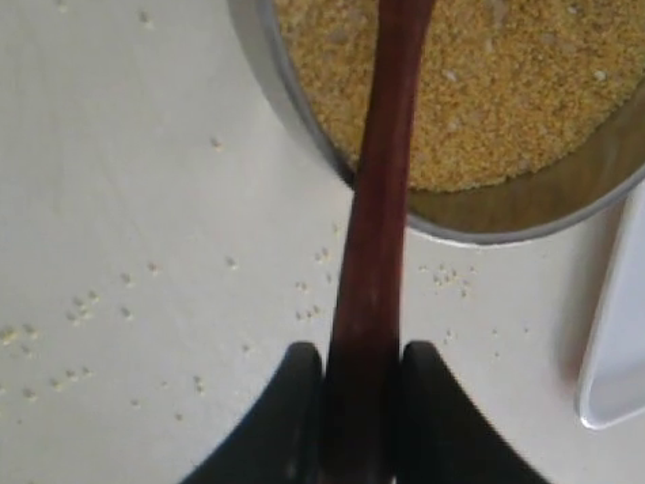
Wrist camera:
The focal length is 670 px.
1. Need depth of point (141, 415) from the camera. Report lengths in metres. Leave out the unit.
0.202
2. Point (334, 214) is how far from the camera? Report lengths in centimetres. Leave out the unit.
20.5
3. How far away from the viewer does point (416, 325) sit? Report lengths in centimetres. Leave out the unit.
24.4
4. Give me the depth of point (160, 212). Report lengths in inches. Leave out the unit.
7.0
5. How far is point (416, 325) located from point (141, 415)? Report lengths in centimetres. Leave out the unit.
9.8
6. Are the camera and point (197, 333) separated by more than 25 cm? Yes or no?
no
